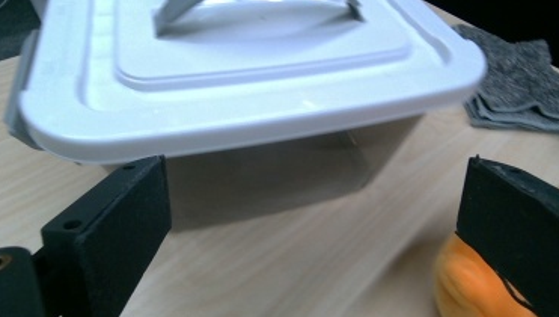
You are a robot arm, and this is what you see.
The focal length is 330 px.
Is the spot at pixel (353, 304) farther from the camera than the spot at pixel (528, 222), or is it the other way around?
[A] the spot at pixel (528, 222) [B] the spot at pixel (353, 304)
B
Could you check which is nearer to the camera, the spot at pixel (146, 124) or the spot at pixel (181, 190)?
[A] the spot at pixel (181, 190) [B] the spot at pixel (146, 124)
B
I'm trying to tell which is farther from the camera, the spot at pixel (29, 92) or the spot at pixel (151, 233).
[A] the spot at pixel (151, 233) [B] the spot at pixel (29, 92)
B
